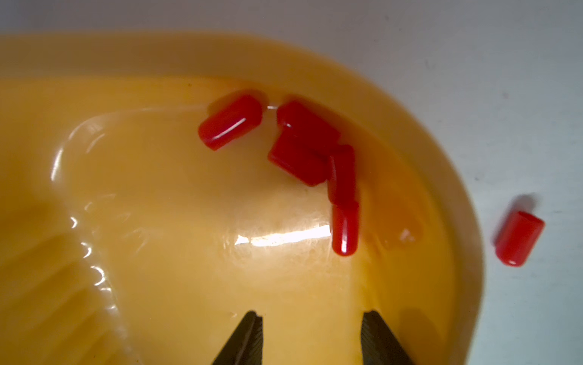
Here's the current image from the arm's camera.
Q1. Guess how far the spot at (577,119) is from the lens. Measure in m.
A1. 0.093m.

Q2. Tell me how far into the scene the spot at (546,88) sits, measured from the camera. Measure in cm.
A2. Around 9.0cm.

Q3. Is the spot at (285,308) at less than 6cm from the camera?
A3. No

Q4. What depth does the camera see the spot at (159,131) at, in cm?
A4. About 10.8cm from the camera.

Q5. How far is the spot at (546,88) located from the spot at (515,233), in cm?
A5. roughly 5.7cm

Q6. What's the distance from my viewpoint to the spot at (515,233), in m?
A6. It's about 0.107m away.

